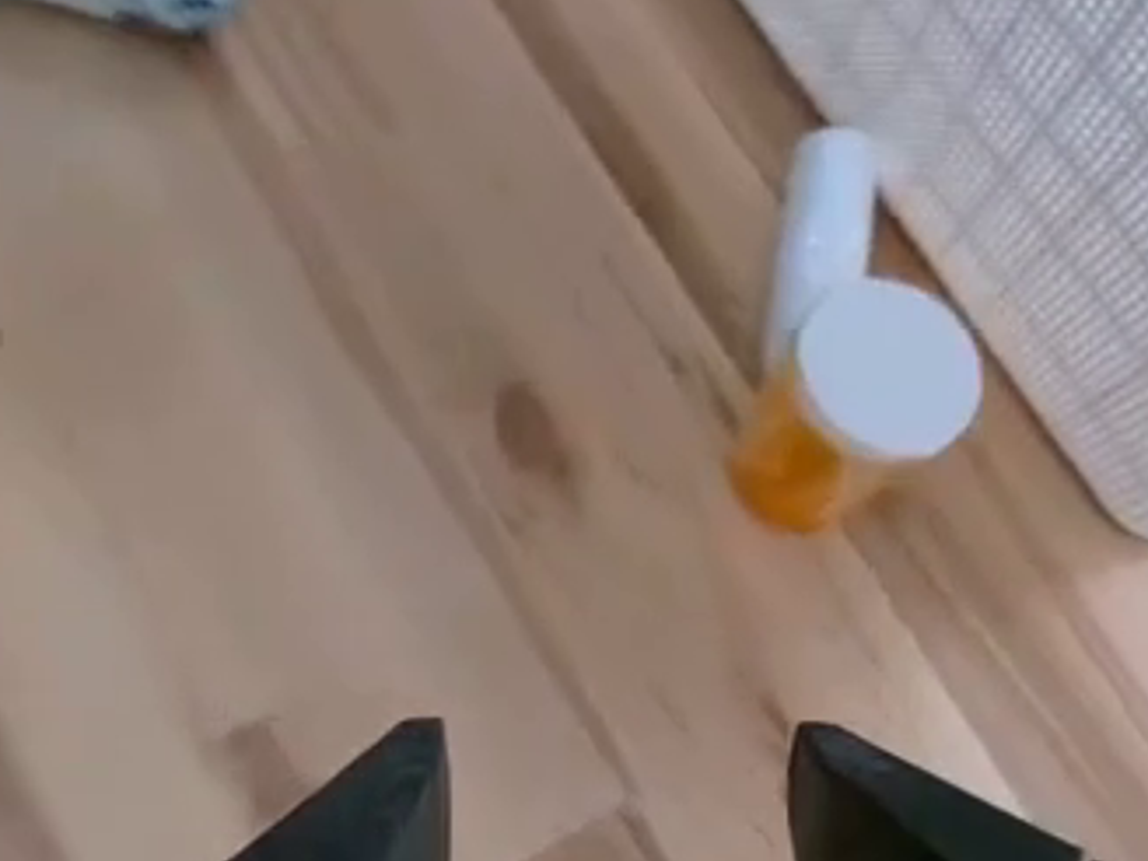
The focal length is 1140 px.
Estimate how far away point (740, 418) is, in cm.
33.1
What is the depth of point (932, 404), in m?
0.263
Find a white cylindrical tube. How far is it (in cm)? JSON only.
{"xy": [824, 253], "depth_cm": 32.5}
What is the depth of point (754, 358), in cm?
33.7
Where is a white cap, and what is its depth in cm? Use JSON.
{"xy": [883, 344], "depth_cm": 26.7}
